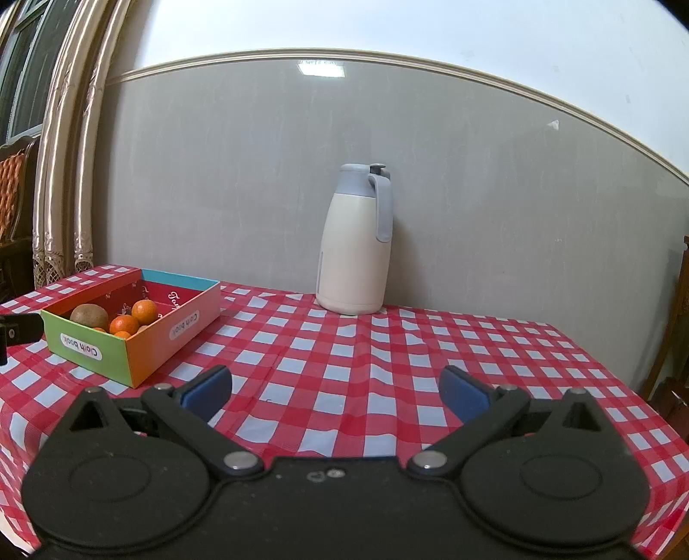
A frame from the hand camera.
(1) Can you tell me whether the spot at column 333, row 359 or the spot at column 431, row 66 is closer to the camera?
Solution: The spot at column 333, row 359
(2) Can you tell me whether the spot at column 535, row 506 or the spot at column 329, row 218 is closer to the camera?
Solution: The spot at column 535, row 506
(3) Can you tell me whether the spot at column 158, row 262 or the spot at column 484, row 145 is closer to the camera?
Solution: The spot at column 484, row 145
(4) Is the spot at column 314, row 19 more than 120 cm from where the picture was taken?
Solution: Nope
(5) Estimate the true distance between the spot at column 314, row 19 and the spot at column 158, row 262.
Solution: 73.0 cm
